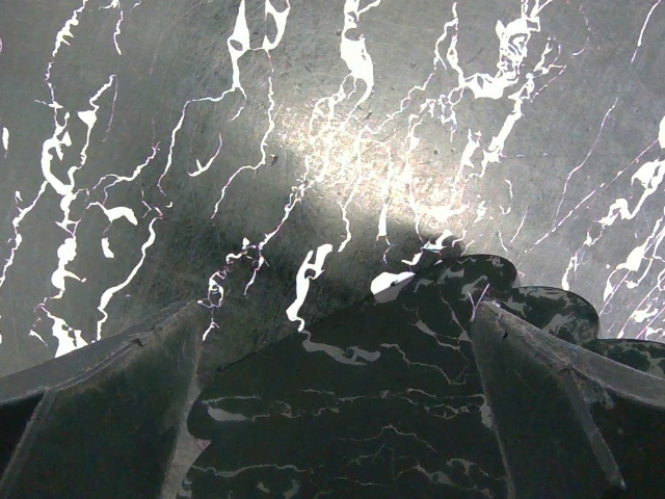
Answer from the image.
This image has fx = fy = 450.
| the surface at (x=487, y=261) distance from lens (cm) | 29.1 |
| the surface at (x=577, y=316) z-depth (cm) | 30.2 |
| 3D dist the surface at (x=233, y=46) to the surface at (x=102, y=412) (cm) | 20.0 |
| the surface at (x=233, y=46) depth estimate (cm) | 23.0 |
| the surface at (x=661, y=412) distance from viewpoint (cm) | 6.6 |
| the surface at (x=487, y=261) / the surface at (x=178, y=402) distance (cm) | 22.4 |
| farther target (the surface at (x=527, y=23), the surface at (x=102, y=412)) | surface at (x=527, y=23) |
